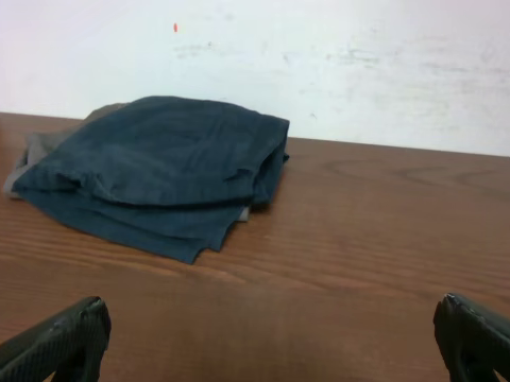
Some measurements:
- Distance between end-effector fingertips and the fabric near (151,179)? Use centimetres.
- Distance is 32.1 centimetres.
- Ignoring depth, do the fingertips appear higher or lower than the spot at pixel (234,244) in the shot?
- In the shot, the fingertips appear lower than the spot at pixel (234,244).
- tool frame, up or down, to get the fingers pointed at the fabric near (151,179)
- Move down.
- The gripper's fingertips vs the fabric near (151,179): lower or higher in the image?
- The gripper's fingertips are lower in the image.
